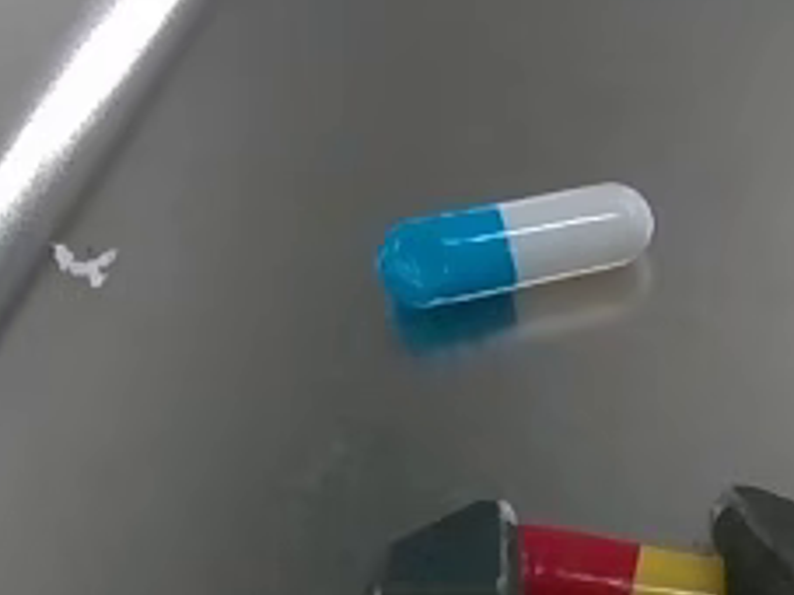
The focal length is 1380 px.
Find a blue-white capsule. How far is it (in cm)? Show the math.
Location: (501, 246)
Opposite edges: (378, 271), (653, 220)
Span in pixels = √((653 - 378)² + (271 - 220)²) = 280 px
Physical span ≈ 2.3 cm
Depth = focal length × physical span / span in pixels = 1380 × 2.3 / 280 = 11.3 cm
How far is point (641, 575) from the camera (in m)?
0.100
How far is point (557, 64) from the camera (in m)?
0.126
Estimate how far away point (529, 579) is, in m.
0.099
